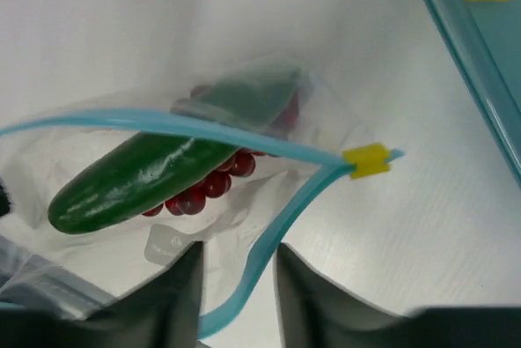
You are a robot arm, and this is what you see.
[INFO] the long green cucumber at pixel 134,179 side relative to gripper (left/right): left
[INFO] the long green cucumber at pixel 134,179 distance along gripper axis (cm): 3
